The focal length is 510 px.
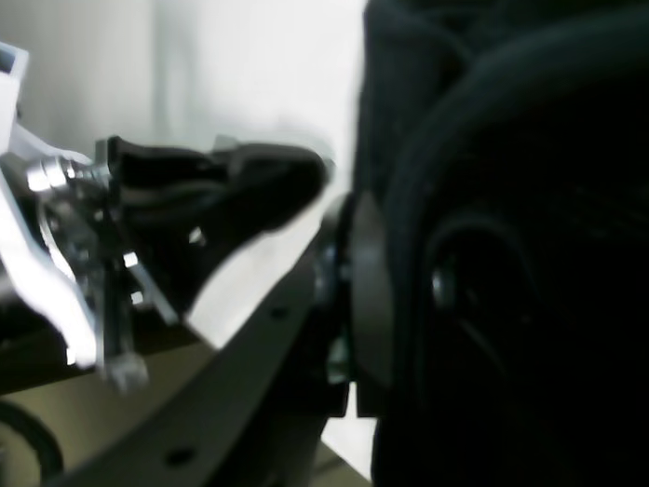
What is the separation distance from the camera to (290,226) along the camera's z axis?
288 mm

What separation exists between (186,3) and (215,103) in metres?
0.07

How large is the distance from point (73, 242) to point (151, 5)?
0.19 meters

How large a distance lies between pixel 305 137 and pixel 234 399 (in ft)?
0.74

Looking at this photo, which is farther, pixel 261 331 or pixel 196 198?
pixel 196 198

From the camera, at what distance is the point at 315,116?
27.3cm

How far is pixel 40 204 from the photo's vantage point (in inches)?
10.57

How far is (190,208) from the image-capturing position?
273 millimetres

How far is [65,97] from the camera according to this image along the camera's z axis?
1.546 ft

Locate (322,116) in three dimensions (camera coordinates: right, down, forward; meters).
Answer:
(0.001, -0.064, 0.270)

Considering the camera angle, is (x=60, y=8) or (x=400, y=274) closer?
(x=400, y=274)

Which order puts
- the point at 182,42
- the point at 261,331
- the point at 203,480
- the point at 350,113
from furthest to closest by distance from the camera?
the point at 182,42 → the point at 350,113 → the point at 261,331 → the point at 203,480

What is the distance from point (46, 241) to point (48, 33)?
0.29 m

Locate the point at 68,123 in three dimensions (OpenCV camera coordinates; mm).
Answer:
(-210, -99, 470)

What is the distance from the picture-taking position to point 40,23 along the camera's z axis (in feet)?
1.60

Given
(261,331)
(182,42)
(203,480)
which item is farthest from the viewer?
(182,42)

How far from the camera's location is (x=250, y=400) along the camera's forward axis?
0.07 meters

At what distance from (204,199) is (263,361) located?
0.21 metres

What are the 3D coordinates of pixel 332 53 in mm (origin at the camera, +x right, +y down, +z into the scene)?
(6, -93, 260)

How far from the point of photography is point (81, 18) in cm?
44.0

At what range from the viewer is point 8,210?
0.874 feet

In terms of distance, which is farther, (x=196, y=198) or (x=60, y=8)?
(x=60, y=8)

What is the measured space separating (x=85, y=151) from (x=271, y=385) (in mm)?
438
